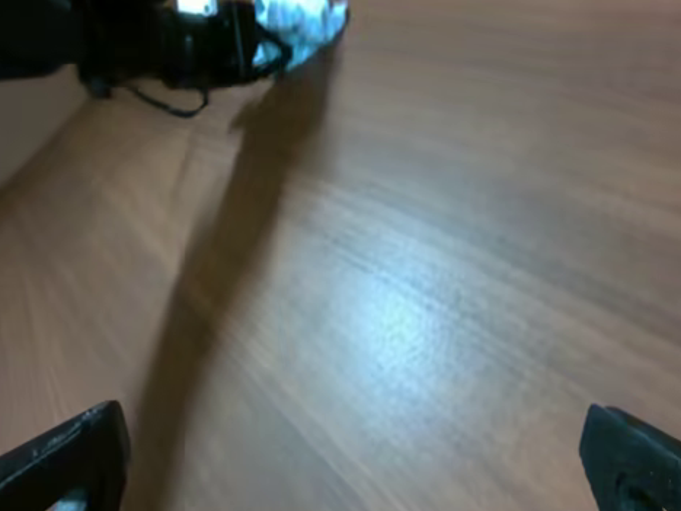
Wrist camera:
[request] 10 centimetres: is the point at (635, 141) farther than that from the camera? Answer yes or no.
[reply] yes
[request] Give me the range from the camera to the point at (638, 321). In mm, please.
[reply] 221 millimetres
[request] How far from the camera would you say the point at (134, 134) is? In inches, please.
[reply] 24.0 inches
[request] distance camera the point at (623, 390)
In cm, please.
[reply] 20.9 centimetres
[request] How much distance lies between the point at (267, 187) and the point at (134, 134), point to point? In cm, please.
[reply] 28.8 centimetres
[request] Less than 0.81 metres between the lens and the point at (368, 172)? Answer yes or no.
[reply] yes
